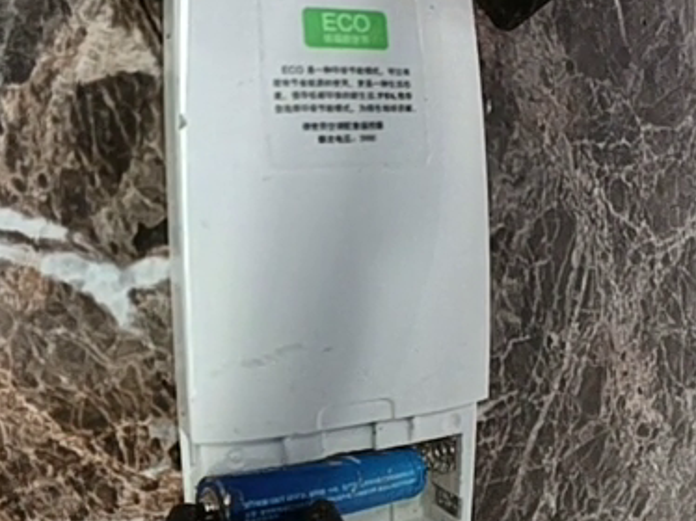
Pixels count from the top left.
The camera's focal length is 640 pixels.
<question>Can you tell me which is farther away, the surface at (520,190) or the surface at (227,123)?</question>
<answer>the surface at (520,190)</answer>
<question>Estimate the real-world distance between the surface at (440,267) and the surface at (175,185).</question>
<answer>approximately 1.8 inches</answer>
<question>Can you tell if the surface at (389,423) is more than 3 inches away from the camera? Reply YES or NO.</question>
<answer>YES</answer>
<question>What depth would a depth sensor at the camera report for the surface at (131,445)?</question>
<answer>approximately 4.1 inches</answer>
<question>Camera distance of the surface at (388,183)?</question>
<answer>approximately 4.0 inches</answer>
